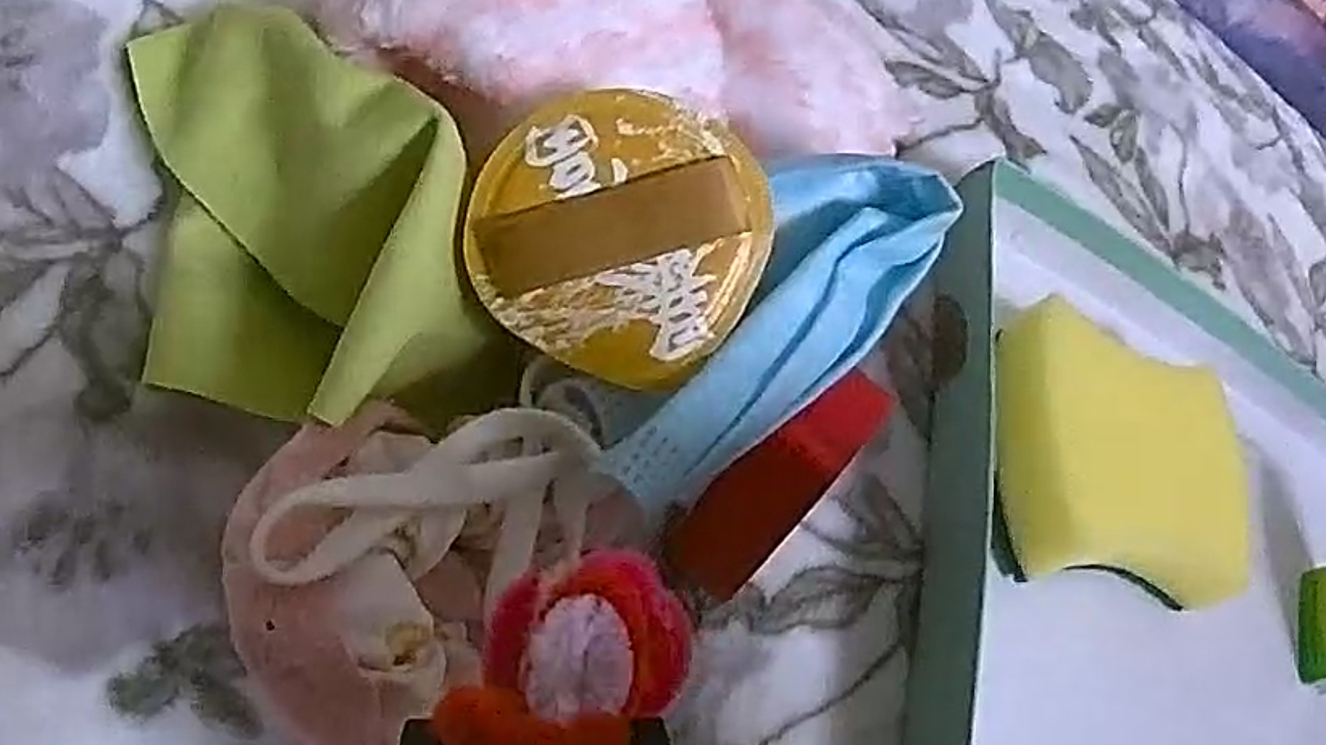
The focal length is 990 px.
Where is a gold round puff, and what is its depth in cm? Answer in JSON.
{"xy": [615, 250], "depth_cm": 15.8}
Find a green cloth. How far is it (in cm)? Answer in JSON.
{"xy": [284, 242], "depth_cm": 19.7}
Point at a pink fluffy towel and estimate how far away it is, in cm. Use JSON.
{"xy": [607, 16], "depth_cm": 18.0}
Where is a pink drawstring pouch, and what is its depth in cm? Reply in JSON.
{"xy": [333, 613], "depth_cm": 15.6}
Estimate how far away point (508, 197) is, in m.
0.16
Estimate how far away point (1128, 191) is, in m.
0.33
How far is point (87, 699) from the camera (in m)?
0.17
